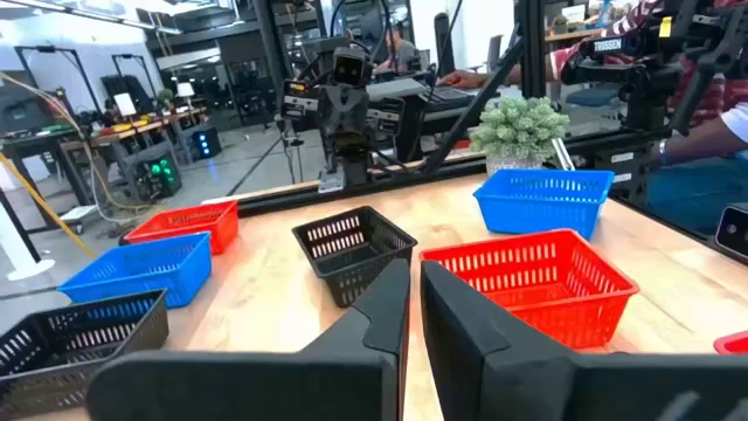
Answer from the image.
(1) Estimate the distance between the camera and the red basket at x=541, y=274.
A: 19.5cm
B: 37.9cm
Solution: B
(2) Is the gripper going to be short of the black basket at x=352, y=241 even after moving 20cm in the direction it points?
A: No
B: Yes
Solution: B
(3) In which direction and by how much should the end effector translate sideways to align with the red basket at x=541, y=274?
A: 15.4cm to the left
B: 15.4cm to the right
Solution: B
